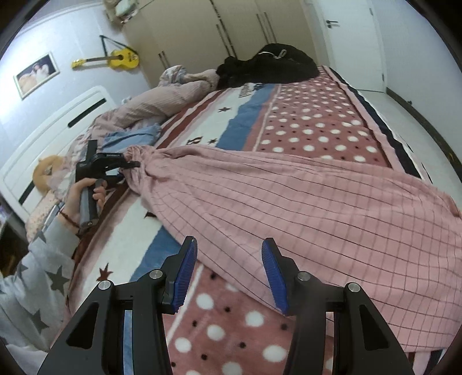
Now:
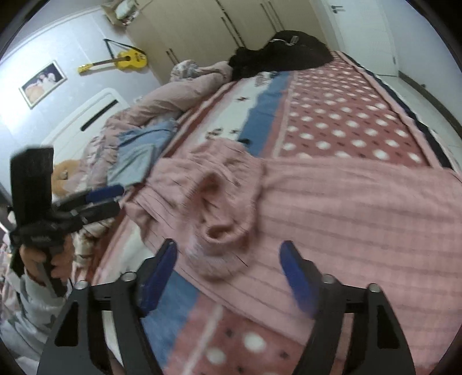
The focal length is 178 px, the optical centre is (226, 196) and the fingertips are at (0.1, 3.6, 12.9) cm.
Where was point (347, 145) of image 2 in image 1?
[314, 159]
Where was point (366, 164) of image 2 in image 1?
[328, 178]
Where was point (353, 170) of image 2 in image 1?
[311, 182]
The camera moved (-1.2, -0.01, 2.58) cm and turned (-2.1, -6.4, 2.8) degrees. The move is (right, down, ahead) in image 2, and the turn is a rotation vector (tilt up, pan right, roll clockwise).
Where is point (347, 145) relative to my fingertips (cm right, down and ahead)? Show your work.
Same point in image 1: (314, 159)
Lens distortion: too large to triangulate
Depth ≈ 20.6 cm
Right of the camera ≈ 17.5 cm
Down from the camera ≈ -7.4 cm
Offset = (right, down, depth) - fingertips = (17.5, -7.4, 20.6) - (0.1, 3.6, 12.9) = (17.4, -11.0, 7.7) cm
Would the fingertips close on that exact spot? no
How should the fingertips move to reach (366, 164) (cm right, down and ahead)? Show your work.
Same point in image 1: (328, 178)
Lens distortion: too large to triangulate
Depth ≈ 15.3 cm
Right of the camera ≈ 15.9 cm
Down from the camera ≈ -3.6 cm
Offset = (right, down, depth) - fingertips = (15.9, -3.6, 15.3) - (0.1, 3.6, 12.9) = (15.8, -7.2, 2.4) cm
Would the fingertips close on that exact spot? no
